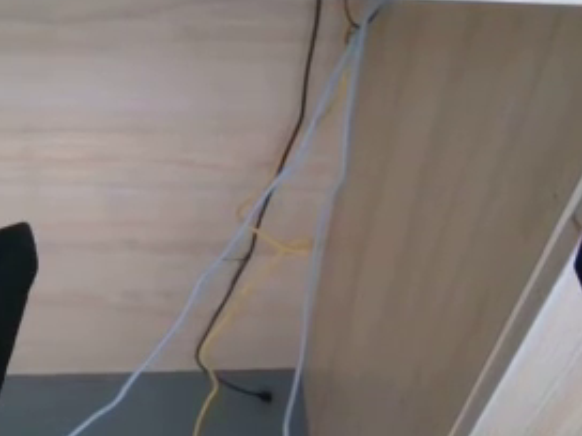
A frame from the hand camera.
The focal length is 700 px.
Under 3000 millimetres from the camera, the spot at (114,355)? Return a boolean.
true
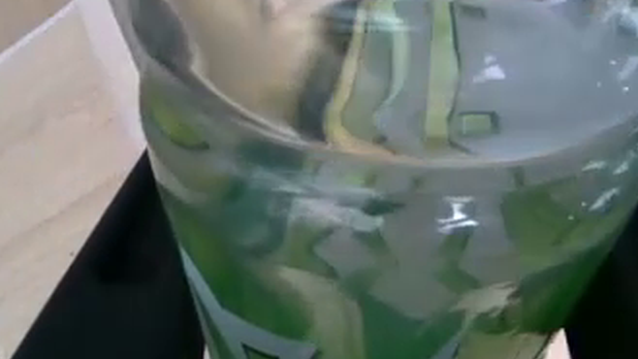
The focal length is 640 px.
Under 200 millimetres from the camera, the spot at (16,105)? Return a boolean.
false
